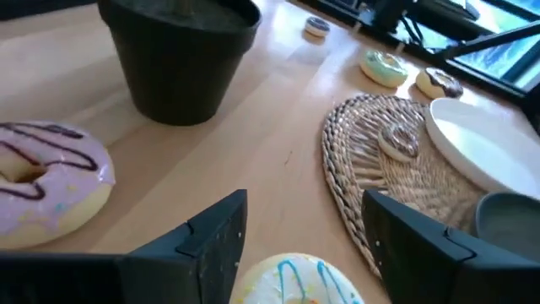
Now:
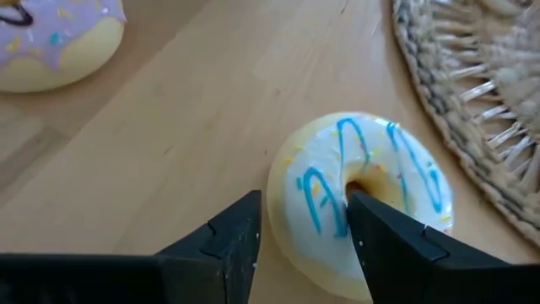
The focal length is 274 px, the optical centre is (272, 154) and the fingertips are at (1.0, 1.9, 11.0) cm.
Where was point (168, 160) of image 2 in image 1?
out of view
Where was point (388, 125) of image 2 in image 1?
[318, 263]
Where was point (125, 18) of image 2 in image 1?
[114, 181]
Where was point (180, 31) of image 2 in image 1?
[159, 183]
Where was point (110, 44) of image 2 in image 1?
[100, 202]
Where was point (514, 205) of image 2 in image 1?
out of view
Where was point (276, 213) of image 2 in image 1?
out of view
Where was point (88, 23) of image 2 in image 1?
[87, 191]
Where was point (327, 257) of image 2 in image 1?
out of view
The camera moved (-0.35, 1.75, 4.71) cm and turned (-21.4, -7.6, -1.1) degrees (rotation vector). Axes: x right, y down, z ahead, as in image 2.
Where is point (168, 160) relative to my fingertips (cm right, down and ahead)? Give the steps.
Same point in image 1: out of view, so can't triangulate
Estimated depth ≈ 13.1 cm
Right of the camera = (x - centre x) · depth / focal length = (168 - 272) · 13.1 / 274 = -5.0 cm
Down from the camera = (y - centre y) · depth / focal length = (160 - 154) · 13.1 / 274 = 0.3 cm
From the fingertips = (right, down, depth) - fingertips = (-5.0, 0.3, 13.1) - (1.0, 1.9, 11.0) = (-6.0, -1.6, 2.1) cm
Is that point where the fingertips would close? no
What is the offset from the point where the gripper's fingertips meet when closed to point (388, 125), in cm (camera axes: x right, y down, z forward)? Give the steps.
Same point in image 1: (318, 263)
Lens distortion: small
With the camera's turn undone = (318, 263) rotated by (21.4, 7.6, 1.1) degrees = (351, 158)
Shift in x = 351 - 388 = -37 px
Pixels from centre = 351 - 272 = 79 px
Depth = (focal length · move right - pixels from centre · move ahead) / shift = (274 · (-0.35) - 79 · 4.71) / (-37) = (-95.9 - 372.09) / (-37) = -467.99 / (-37) = 12.6 cm
Right of the camera = (x - centre x) · depth / focal length = (388 - 272) · 12.6 / 274 = 5.3 cm
Down from the camera = (y - centre y) · depth / focal length = (125 - 154) · 12.6 / 274 = -1.3 cm
From the fingertips = (right, down, depth) - fingertips = (5.3, -1.3, 12.6) - (1.0, 1.9, 11.0) = (4.3, -3.2, 1.6) cm
Is that point where the fingertips would close? no
